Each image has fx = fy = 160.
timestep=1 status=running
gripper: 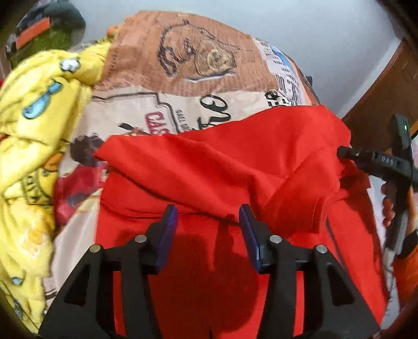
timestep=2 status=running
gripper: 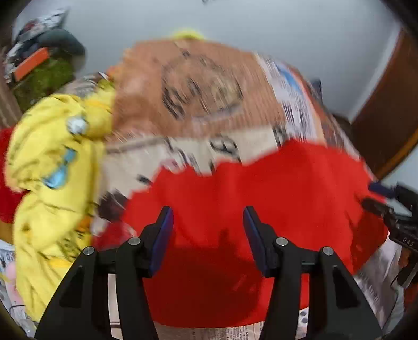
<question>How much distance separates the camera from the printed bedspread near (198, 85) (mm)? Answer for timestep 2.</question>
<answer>387</answer>
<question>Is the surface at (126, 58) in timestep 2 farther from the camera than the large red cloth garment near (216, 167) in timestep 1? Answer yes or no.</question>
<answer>Yes</answer>
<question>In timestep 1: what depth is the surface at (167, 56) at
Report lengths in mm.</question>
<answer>308</answer>
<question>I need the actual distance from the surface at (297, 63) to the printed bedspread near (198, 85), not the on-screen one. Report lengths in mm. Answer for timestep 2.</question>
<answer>1250</answer>
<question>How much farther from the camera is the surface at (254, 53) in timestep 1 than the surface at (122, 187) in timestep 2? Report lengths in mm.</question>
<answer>104</answer>
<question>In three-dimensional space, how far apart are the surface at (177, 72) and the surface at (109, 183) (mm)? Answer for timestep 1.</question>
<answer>306</answer>
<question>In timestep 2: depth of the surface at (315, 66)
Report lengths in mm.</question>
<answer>1032</answer>
